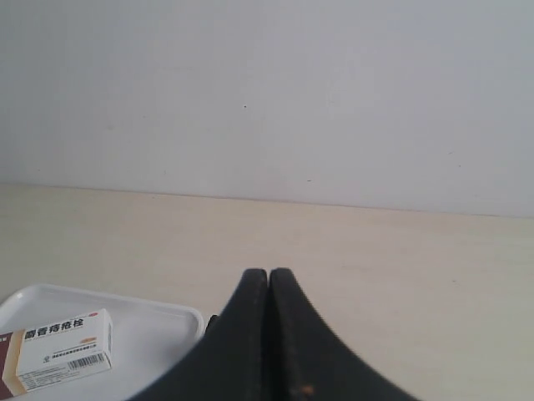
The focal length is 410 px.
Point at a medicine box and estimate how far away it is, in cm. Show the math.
Location: (58, 352)
Endpoints: (50, 324), (65, 382)
Size in pixels = √((65 − 50)² + (382 − 324)²) = 60 px
Real size ≈ 6.3 cm
Distance from the camera = focal length × real size / size in pixels = 410 × 6.3 / 60 = 43.0 cm
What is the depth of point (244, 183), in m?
0.666
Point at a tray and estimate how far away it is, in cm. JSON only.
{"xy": [159, 327], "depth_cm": 47.0}
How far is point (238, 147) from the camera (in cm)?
62.9
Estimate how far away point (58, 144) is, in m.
0.721
